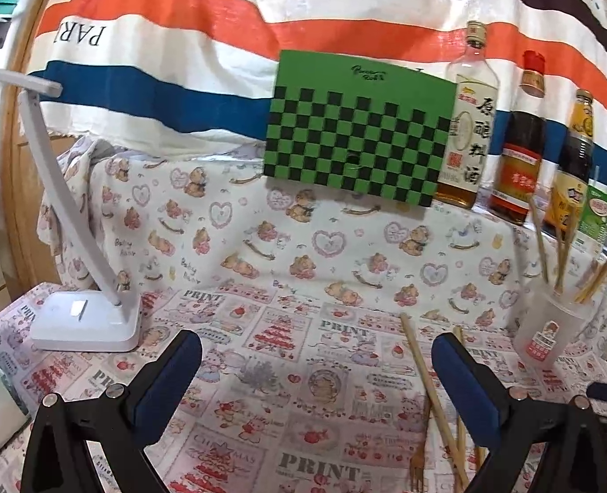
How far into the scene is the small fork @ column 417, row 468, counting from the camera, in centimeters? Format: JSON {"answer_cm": 13.2}
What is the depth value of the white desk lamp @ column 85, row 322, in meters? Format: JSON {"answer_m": 0.194}
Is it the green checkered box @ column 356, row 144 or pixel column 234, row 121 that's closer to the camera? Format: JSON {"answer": "green checkered box @ column 356, row 144"}
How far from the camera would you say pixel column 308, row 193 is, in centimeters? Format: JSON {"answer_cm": 28.7}
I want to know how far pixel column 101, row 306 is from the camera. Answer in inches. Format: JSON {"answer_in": 8.5}
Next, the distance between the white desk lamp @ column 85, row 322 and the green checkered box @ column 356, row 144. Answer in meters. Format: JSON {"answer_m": 0.312}
